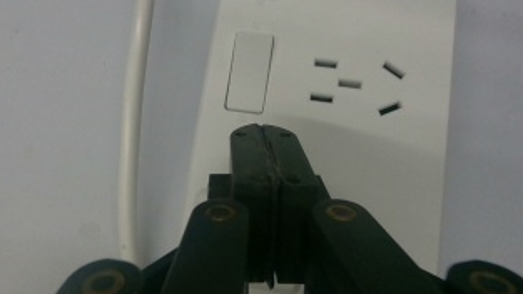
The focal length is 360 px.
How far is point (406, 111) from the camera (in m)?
0.123
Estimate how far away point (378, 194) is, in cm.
11.9
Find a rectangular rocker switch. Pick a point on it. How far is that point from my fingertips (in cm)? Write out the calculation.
Where the fingertips would meet: at (257, 154), depth ≈ 11.2 cm
Rectangular rocker switch: at (248, 70), depth ≈ 12.9 cm
Forward = object depth - fingertip depth = 12.9 - 11.2 = 1.7 cm
Right of the fingertips ≈ -0.2 cm
Down from the fingertips ≈ -2.9 cm
Distance = √(forward² + right² + down²) = √(1.7² + (-0.2)² + (-2.9)²) = 3.4 cm
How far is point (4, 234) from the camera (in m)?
0.154
